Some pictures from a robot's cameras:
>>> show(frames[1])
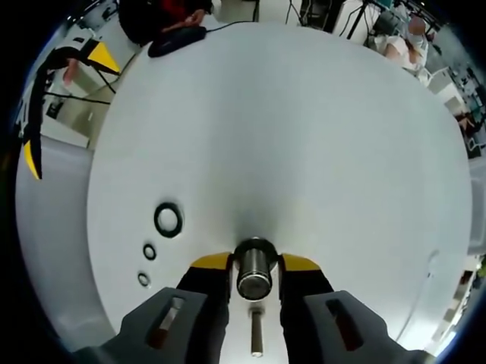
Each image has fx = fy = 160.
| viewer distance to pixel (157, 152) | 15.6 cm. |
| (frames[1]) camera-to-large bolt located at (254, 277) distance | 7.3 cm. |
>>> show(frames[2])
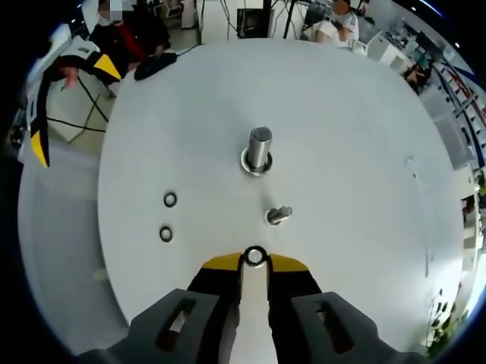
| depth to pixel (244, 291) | 15.4 cm. |
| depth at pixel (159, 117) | 21.7 cm. |
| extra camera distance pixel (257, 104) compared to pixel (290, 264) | 13.8 cm. |
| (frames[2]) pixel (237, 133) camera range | 21.0 cm. |
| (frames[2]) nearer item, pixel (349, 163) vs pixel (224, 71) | Pixel (349, 163). |
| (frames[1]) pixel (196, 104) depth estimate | 16.2 cm. |
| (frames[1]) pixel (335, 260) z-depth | 13.3 cm. |
